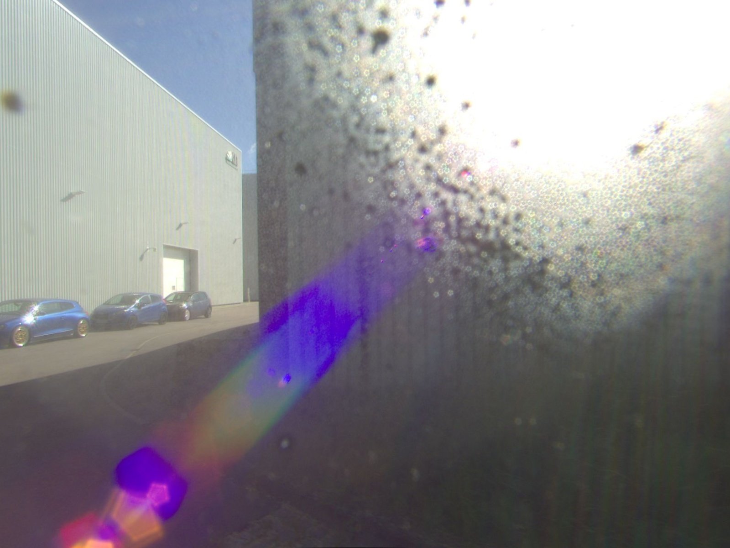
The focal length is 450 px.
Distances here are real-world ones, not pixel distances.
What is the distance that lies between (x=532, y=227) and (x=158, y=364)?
801 cm

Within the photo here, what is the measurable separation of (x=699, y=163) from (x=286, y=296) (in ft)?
15.4

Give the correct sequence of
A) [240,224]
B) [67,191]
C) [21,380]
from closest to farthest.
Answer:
[21,380], [67,191], [240,224]

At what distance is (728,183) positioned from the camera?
487cm

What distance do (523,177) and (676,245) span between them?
175 centimetres

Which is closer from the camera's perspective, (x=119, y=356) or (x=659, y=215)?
(x=659, y=215)

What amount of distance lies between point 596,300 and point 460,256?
1.54m

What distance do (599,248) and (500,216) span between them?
1.12 m

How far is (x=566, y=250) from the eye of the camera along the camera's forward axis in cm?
504

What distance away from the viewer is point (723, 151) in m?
4.92

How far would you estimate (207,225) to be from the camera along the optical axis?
35.9 m

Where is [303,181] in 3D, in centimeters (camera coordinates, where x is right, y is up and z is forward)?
(-73, 105, 527)

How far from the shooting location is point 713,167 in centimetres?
489

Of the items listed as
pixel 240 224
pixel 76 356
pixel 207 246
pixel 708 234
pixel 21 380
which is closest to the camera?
pixel 708 234

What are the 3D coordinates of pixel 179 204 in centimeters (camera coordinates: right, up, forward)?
(-1318, 474, 3143)

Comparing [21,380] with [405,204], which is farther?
[21,380]

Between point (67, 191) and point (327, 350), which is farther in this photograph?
point (67, 191)

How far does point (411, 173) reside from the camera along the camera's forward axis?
5.18m

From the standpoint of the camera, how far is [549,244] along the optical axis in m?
5.05

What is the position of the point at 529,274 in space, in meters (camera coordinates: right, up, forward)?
(1.83, -0.01, 5.07)

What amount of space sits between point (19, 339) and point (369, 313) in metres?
12.6

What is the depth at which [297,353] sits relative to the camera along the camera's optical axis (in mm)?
5155

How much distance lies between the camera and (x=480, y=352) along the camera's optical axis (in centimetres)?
417
